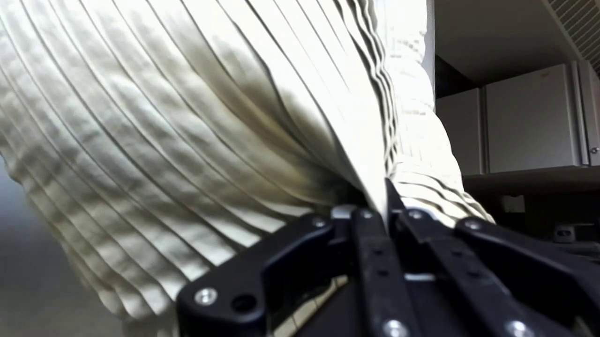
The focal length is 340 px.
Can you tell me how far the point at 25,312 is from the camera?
26.6 centimetres

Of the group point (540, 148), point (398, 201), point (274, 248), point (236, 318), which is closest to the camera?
point (236, 318)

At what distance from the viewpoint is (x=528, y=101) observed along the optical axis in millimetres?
1304

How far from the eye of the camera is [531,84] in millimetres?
1312

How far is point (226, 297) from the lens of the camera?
8.6 centimetres

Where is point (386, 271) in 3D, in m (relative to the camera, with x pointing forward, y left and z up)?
(0.089, -0.022, -0.027)

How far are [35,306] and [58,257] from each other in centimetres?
3.9

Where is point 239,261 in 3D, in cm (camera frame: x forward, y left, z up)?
(10.0, 1.8, -2.7)

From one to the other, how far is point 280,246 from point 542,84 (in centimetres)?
152.4

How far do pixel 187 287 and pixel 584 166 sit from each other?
4.690 feet

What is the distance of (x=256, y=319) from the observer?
0.080 metres

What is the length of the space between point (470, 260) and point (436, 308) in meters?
0.018

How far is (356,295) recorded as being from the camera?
86 mm

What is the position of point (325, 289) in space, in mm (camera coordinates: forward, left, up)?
(125, -8, -44)

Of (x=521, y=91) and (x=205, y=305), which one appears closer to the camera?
(x=205, y=305)

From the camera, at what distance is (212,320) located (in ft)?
0.262

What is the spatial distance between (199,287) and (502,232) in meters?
0.098

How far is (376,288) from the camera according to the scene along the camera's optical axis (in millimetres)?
81

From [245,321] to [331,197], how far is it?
0.250 ft

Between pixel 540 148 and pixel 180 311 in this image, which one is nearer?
pixel 180 311

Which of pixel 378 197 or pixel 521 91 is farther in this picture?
pixel 521 91

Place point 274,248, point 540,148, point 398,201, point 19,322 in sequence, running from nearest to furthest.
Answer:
point 274,248, point 398,201, point 19,322, point 540,148

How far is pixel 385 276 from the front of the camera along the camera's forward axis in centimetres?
8.7
